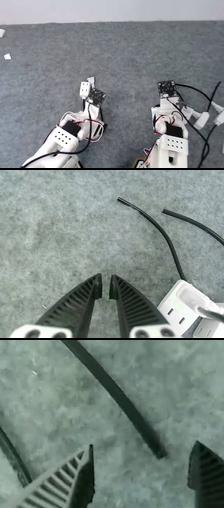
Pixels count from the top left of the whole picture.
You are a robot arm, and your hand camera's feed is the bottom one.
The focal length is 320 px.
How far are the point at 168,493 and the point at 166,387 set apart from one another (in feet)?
0.158

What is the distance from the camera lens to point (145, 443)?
0.145m

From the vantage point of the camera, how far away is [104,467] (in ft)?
0.479

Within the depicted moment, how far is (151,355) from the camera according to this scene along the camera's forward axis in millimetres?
144

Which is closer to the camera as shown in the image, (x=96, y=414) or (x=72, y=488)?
(x=72, y=488)

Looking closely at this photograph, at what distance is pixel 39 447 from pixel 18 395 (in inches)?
1.01

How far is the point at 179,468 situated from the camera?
5.73 inches

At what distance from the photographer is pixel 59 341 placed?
14.4 cm

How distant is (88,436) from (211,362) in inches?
2.60

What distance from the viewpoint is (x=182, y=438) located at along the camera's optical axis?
0.476ft

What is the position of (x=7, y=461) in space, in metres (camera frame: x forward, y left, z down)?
(0.146, 0.047, 0.016)

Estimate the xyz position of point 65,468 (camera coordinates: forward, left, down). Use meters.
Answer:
(0.111, 0.016, 0.015)

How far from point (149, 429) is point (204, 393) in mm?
30

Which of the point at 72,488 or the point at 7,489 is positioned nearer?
the point at 72,488

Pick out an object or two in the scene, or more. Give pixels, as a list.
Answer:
- black cable (78, 349)

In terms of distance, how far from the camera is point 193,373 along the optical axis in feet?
0.473

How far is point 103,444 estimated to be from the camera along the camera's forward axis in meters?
0.146
